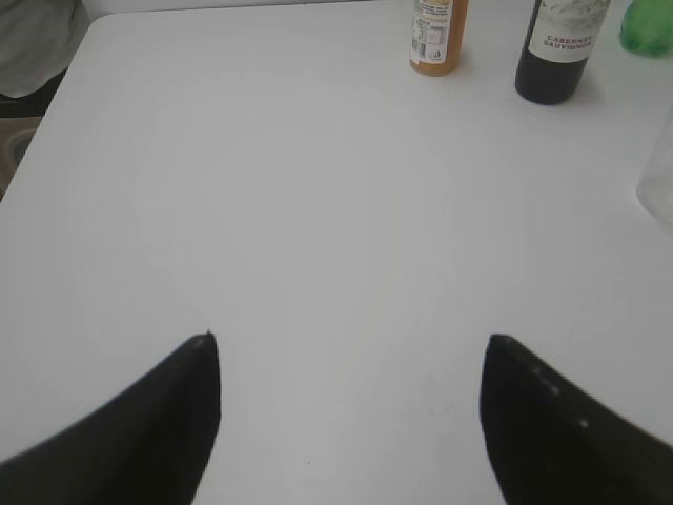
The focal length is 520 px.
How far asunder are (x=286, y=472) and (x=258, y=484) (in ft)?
0.053

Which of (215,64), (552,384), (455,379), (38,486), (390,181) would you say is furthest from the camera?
(215,64)

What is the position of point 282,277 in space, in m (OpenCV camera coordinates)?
(-0.038, 0.030, 0.365)

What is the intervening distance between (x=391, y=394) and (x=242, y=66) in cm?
36.3

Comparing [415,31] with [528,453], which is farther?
[415,31]

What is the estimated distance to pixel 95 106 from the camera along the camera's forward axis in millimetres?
486

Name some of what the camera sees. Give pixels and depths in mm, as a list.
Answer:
- red wine [557, 54]: 430 mm

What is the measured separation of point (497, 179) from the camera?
420mm

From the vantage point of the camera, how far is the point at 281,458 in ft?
0.954

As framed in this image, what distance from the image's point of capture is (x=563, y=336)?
0.331m

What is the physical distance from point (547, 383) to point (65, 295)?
1.141ft

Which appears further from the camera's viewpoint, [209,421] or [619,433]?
[209,421]

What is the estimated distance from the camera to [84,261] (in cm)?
37.6

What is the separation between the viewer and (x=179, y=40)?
0.552 meters

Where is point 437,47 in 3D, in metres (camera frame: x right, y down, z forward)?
(0.095, -0.176, 0.487)

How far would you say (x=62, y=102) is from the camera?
0.490 metres

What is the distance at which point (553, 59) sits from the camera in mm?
435

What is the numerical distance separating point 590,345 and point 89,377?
31.2 cm
